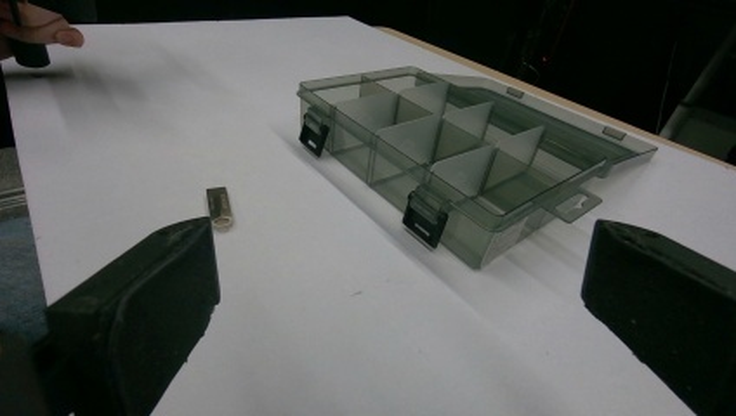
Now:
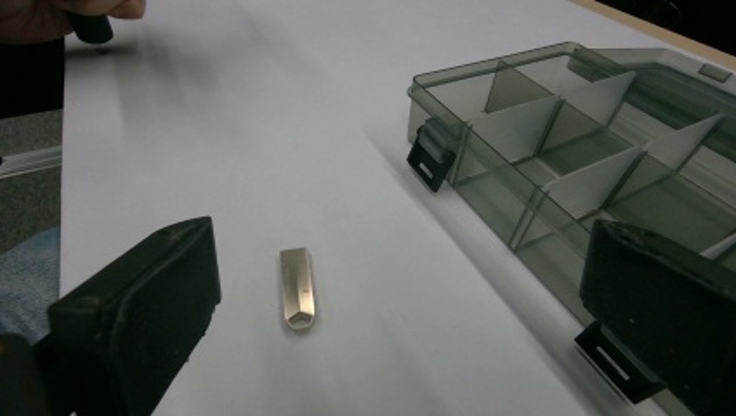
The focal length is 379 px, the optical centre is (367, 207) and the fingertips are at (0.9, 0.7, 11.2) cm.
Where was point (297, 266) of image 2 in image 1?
[219, 195]
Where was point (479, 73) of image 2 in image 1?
[349, 84]
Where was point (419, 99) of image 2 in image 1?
[306, 97]
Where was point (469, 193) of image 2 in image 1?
[344, 157]
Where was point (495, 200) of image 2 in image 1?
[360, 158]
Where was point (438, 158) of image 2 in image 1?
[317, 131]
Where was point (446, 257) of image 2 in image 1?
[325, 191]
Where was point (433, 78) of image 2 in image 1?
[316, 85]
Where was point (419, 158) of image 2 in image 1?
[307, 136]
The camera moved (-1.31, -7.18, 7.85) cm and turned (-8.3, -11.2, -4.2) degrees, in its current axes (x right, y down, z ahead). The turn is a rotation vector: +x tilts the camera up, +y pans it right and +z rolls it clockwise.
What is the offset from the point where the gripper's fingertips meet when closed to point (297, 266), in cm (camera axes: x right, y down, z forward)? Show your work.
Match in image 1: (219, 195)
Lens distortion: small
Corrected for the turn = (219, 195) rotated by (8.3, 11.2, 4.2) degrees = (301, 134)
Parallax in y = 134 − 266 = -132 px
Pixels from centre = 134 − 207 = -73 px
Depth = (focal length × move down − pixels from centre × move ahead) / parallax = (379 × (-7.18) − (-73) × 7.85) / (-132) = (-2721.22 − (-573.05)) / (-132) = -2148.17 / (-132) = 16.3 cm
Right of the camera = (x − centre x) × depth / focal length = (297 − 367) × 16.3 / 379 = -3.0 cm
Down from the camera = (y − centre y) × depth / focal length = (266 − 207) × 16.3 / 379 = 2.5 cm
From the fingertips = (right, down, depth) − fingertips = (-3.0, 2.5, 16.3) − (0.9, 0.7, 11.2) = (-3.9, 1.8, 5.1) cm
Between the fingers? no
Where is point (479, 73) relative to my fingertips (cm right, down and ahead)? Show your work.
Match in image 1: (349, 84)
Lens distortion: small
Corrected for the turn = (349, 84) rotated by (8.3, 11.2, 4.2) degrees = (437, 19)
Parallax in y = 19 − 73 = -54 px
Pixels from centre = 19 − 207 = -188 px
Depth = (focal length × move down − pixels from centre × move ahead) / parallax = (379 × (-7.18) − (-188) × 7.85) / (-54) = (-2721.22 − (-1475.8)) / (-54) = -1245.42 / (-54) = 23.1 cm
Right of the camera = (x − centre x) × depth / focal length = (479 − 367) × 23.1 / 379 = 6.8 cm
Down from the camera = (y − centre y) × depth / focal length = (73 − 207) × 23.1 / 379 = -8.2 cm
From the fingertips = (right, down, depth) − fingertips = (6.8, -8.2, 23.1) − (0.9, 0.7, 11.2) = (5.9, -8.9, 11.9) cm
Between the fingers? no
